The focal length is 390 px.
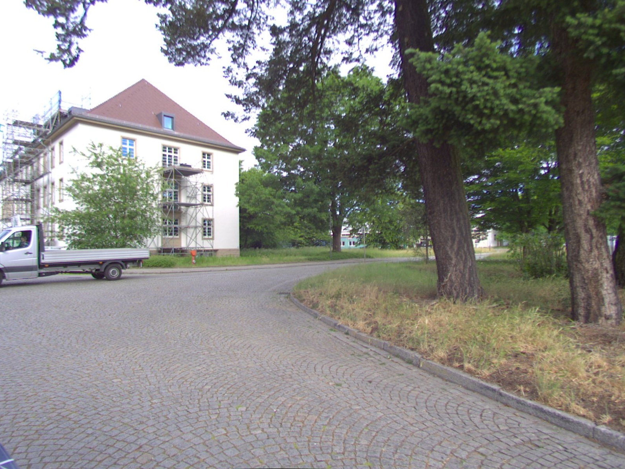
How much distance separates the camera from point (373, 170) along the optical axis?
858 cm

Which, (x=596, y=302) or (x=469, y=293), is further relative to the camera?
(x=469, y=293)

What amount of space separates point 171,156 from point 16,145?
1800 cm

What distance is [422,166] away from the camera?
27.5 ft

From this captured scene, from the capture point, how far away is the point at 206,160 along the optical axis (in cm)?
4091

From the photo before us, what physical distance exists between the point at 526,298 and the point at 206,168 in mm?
37772

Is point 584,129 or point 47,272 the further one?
point 47,272

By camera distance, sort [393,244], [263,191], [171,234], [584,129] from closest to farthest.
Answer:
[584,129] < [263,191] < [171,234] < [393,244]

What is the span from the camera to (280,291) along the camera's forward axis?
14.0 metres

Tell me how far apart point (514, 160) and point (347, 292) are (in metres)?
13.3

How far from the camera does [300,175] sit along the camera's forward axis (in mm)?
37120

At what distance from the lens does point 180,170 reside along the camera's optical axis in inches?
1370

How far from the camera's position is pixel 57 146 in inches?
1406

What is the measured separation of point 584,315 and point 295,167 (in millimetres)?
31439

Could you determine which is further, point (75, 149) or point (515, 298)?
point (75, 149)

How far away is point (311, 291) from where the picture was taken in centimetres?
1163

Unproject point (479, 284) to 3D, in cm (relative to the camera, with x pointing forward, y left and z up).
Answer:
(684, -282, -83)

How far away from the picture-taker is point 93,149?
86.5 ft

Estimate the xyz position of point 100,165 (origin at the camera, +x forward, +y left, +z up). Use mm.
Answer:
(27857, 15786, 4975)

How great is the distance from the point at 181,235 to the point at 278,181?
11.5 m

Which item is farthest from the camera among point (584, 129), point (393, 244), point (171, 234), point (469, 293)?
point (393, 244)

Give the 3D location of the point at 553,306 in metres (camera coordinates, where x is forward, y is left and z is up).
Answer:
(6.43, -3.77, -1.11)

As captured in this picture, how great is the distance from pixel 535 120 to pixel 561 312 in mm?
2867
